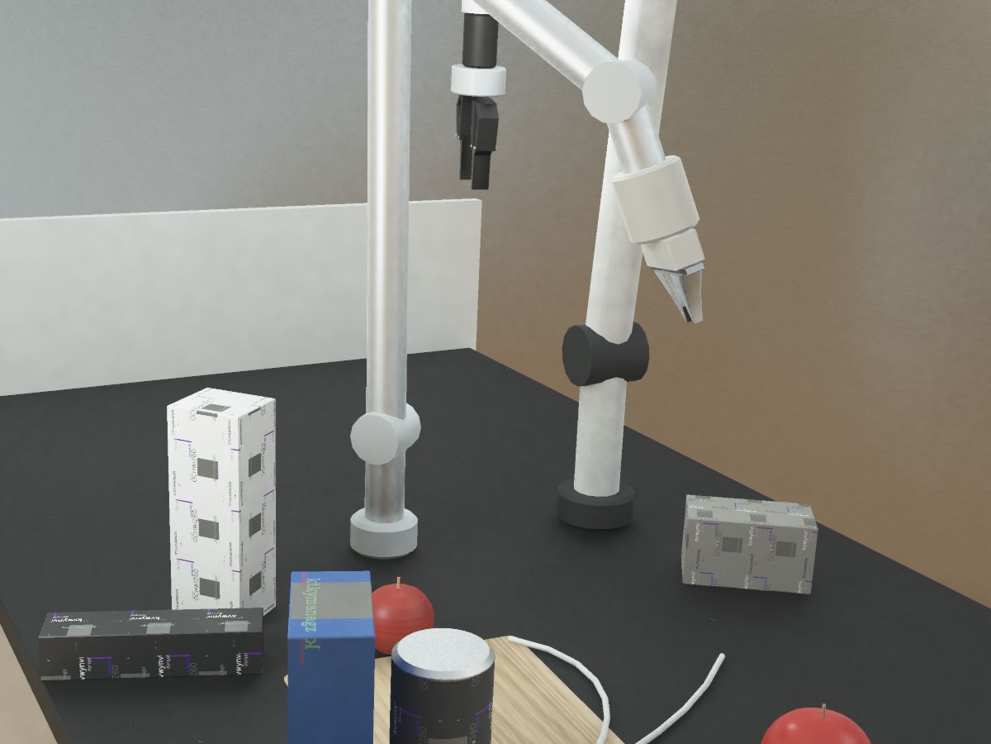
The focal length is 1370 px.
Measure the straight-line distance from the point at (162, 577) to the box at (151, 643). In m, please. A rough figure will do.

About 0.2 m

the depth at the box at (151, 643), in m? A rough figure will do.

About 1.1 m

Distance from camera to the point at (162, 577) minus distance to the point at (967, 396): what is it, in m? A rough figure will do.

About -2.0 m

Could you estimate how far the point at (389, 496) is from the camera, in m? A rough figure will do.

About 1.4 m

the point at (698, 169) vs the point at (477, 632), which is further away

The point at (698, 169)

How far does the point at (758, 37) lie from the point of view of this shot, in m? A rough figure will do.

About 3.4 m

